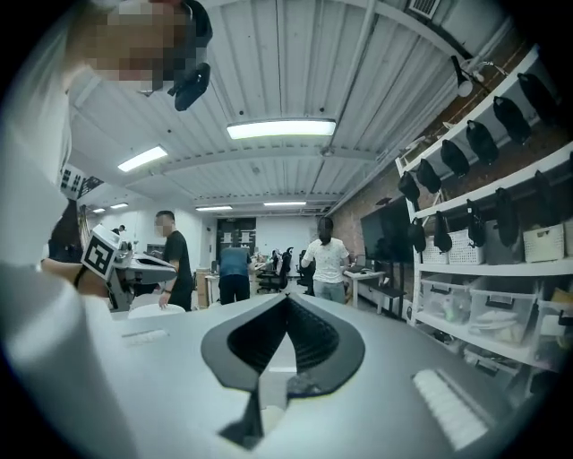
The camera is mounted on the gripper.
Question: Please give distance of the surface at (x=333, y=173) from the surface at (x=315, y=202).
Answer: 1.55 m

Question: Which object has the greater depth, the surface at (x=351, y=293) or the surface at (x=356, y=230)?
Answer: The surface at (x=356, y=230)

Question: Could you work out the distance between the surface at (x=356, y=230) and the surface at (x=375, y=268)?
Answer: 1.14 m

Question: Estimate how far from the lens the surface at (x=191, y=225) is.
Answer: 3.83 m

